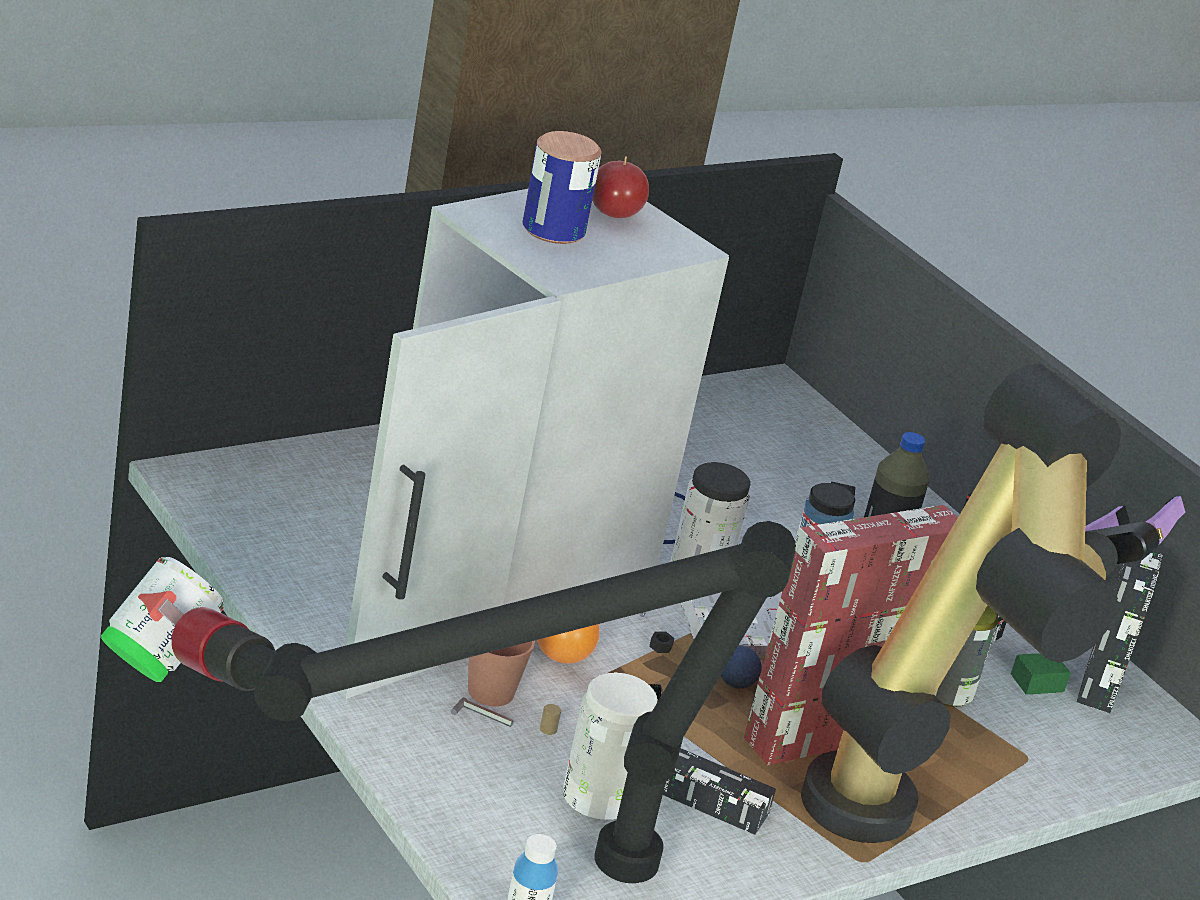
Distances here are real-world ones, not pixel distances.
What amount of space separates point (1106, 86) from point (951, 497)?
3.55 meters

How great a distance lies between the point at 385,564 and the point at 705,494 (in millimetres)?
500

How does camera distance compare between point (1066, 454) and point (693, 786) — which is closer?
point (1066, 454)

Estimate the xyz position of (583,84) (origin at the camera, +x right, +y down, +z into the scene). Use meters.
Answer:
(-0.026, -0.571, 3.716)

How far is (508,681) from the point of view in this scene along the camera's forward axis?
271.2cm

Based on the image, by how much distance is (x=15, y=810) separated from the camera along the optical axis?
334.5 centimetres

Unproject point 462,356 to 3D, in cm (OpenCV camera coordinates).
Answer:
(-14.6, -9.9, 253.1)

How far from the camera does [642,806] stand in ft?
8.11

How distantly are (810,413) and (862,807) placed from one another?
94.6 centimetres

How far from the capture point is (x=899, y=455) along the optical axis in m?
3.10

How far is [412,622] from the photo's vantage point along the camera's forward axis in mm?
2701

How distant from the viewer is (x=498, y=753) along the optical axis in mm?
2660

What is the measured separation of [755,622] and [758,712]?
0.21 m

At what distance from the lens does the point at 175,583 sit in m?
2.48

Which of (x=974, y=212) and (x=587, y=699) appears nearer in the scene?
(x=587, y=699)

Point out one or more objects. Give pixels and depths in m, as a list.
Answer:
- box [836,619]: 2.648 m

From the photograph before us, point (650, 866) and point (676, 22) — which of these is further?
point (676, 22)

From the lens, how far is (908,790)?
2677 mm
